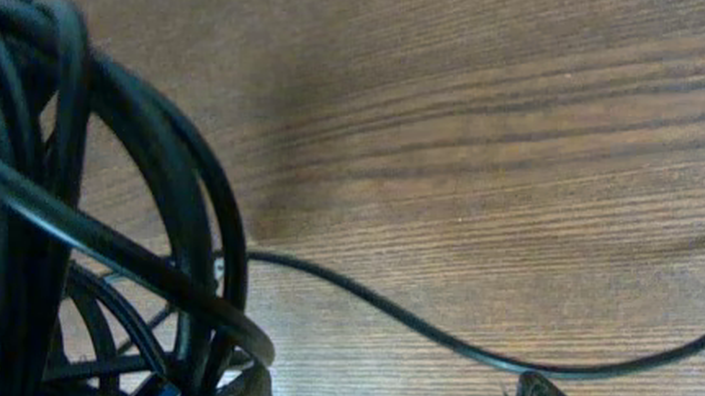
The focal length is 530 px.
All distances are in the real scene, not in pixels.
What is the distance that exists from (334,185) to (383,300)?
5.1 cm

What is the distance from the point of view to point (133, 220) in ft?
0.878

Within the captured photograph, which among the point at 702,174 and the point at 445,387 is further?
the point at 445,387

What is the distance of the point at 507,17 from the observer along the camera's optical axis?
0.189 meters

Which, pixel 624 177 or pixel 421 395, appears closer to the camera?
pixel 624 177

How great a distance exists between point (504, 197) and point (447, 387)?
0.077m

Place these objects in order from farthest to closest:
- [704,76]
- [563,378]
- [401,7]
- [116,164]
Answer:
[116,164]
[401,7]
[563,378]
[704,76]

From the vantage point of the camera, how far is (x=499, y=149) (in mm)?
192

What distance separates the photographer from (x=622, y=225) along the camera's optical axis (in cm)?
17.5

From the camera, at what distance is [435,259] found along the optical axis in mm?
204

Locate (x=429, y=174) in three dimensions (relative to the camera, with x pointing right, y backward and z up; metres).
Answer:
(0.030, -0.204, 0.009)

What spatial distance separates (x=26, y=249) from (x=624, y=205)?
16.9 cm

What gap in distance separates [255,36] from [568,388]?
0.189 metres

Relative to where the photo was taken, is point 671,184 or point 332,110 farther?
point 332,110

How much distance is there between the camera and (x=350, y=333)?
8.68 inches

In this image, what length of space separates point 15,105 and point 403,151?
5.67 inches

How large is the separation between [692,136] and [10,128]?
0.598 feet

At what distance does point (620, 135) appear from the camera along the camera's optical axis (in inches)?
6.87

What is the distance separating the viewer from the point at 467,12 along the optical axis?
7.69 inches

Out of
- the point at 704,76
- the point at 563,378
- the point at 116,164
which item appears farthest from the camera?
the point at 116,164

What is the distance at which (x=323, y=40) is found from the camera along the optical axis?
22.1 centimetres

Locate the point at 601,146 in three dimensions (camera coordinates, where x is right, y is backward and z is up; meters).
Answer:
(0.086, -0.177, 0.018)

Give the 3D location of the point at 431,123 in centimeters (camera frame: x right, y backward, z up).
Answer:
(3.1, -20.3, 2.9)
